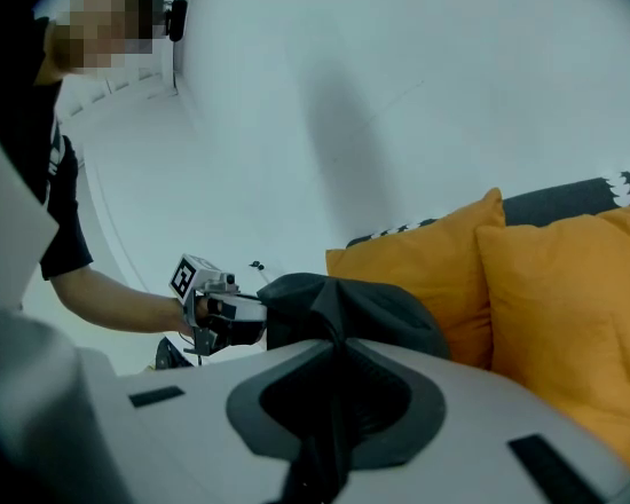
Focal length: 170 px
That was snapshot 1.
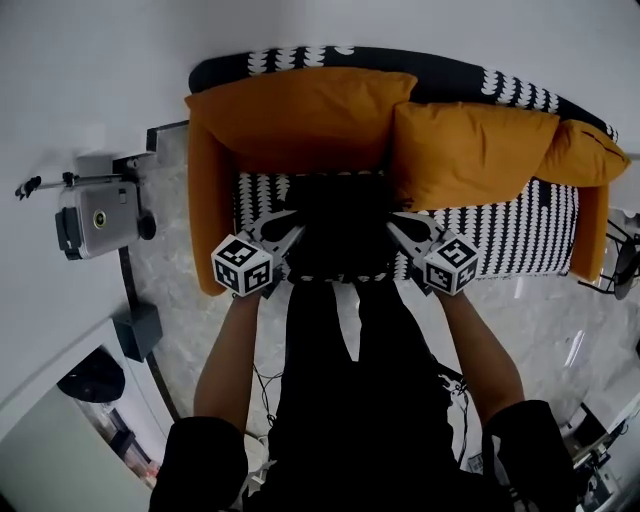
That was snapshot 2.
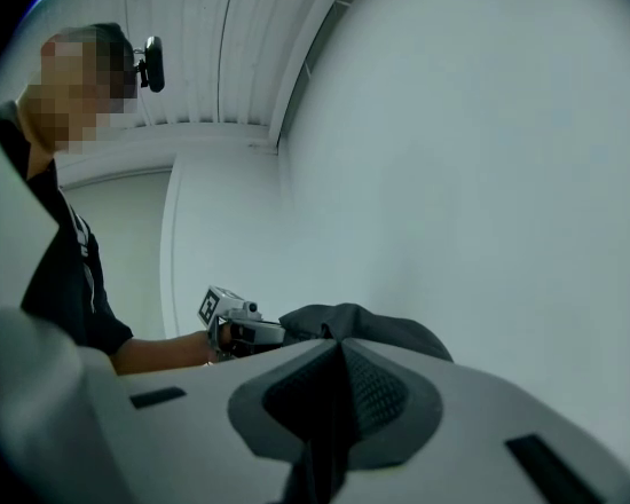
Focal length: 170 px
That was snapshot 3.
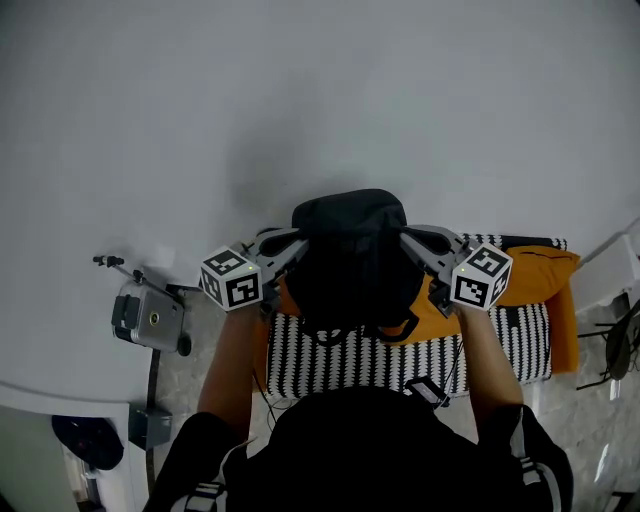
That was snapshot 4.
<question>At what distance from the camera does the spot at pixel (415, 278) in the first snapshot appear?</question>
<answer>27.7 cm</answer>
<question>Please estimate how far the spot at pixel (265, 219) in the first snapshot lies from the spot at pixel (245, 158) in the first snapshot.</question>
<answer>40.2 cm</answer>
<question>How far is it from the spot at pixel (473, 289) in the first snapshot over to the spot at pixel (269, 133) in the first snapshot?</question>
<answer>85.2 cm</answer>
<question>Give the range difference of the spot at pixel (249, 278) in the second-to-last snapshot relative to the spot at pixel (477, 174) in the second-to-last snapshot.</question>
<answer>112.5 cm</answer>
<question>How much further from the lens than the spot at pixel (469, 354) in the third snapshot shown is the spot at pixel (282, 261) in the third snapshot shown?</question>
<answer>122.6 cm</answer>
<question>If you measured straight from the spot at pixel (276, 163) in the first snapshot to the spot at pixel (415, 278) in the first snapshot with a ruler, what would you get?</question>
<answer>73.8 cm</answer>
